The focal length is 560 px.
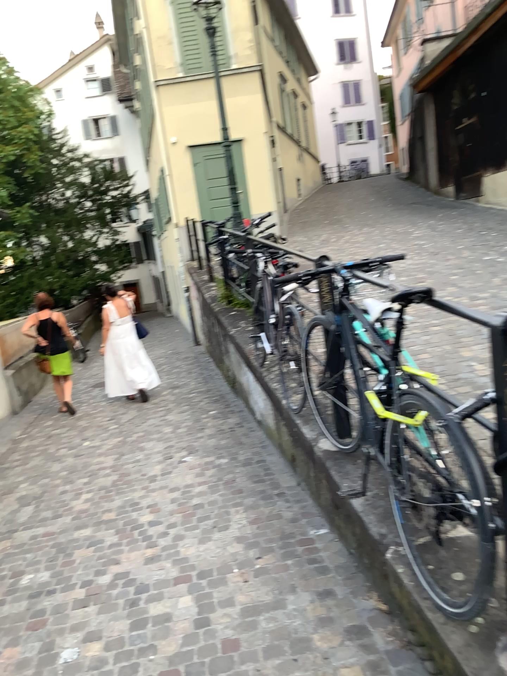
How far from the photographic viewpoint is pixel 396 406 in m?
2.09

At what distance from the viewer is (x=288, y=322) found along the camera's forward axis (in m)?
3.42

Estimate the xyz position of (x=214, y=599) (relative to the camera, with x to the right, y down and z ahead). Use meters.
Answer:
(-0.19, 1.22, 2.61)

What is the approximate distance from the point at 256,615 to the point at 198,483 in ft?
5.77

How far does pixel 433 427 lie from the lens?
2.13 m

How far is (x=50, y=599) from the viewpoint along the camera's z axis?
2.88 metres

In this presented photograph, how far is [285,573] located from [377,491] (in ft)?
2.29

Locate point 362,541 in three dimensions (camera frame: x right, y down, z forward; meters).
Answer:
(0.46, 0.88, 2.40)

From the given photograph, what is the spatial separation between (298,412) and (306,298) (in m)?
0.85

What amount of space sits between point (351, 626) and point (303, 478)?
5.25 feet

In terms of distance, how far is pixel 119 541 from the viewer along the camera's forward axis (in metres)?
3.40

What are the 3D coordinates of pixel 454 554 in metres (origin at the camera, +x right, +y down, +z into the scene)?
(0.72, 0.79, 2.02)

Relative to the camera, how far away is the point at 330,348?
8.77 ft

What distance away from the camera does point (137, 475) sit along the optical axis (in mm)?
4527

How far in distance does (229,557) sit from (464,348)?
2.46m

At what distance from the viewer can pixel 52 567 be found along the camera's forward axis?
3205mm

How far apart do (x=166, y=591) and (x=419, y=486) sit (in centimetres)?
148

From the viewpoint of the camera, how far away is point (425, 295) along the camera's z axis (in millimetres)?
2193
